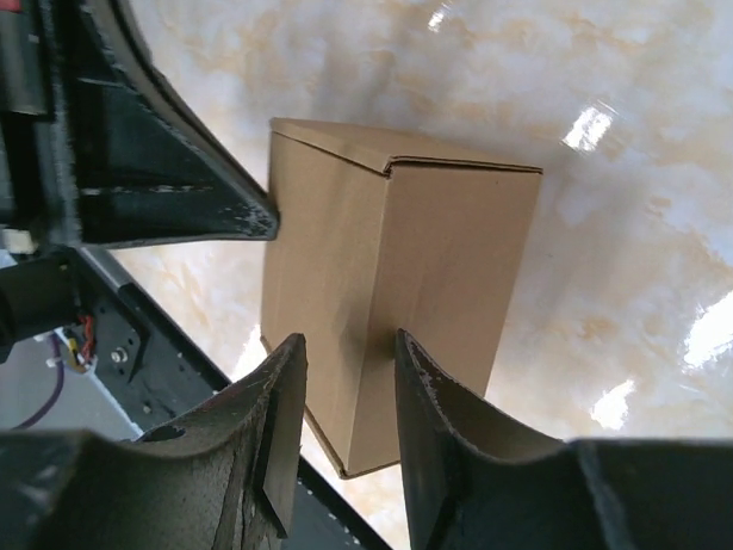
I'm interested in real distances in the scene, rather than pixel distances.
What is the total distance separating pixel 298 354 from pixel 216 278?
21.9 cm

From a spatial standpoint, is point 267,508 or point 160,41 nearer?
point 267,508

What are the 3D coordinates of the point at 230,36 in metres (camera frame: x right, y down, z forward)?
(-0.078, -0.136, 0.265)

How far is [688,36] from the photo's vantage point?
0.17m

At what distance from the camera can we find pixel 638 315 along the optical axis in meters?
0.20

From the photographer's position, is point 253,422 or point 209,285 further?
point 209,285

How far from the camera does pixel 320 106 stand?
24.8 centimetres

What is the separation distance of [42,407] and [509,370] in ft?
1.80

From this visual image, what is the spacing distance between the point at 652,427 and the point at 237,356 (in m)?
0.26

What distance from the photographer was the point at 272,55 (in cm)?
25.4

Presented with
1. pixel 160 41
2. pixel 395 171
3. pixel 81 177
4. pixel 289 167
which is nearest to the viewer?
pixel 395 171

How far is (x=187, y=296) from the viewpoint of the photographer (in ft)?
1.15

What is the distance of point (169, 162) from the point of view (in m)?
0.18

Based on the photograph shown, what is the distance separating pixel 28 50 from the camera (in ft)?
0.45

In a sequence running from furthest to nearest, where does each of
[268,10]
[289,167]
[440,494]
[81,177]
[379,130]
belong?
[268,10]
[379,130]
[289,167]
[81,177]
[440,494]

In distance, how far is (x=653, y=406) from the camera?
204 mm

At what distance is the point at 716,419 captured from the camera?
7.58 inches

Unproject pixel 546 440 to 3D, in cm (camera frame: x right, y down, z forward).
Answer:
(2.7, 2.5, 7.1)

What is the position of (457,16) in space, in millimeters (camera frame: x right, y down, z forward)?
(39, -112, 201)

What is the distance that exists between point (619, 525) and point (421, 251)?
0.12 metres

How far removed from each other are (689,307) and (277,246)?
0.17 m

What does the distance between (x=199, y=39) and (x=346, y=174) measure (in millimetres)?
189
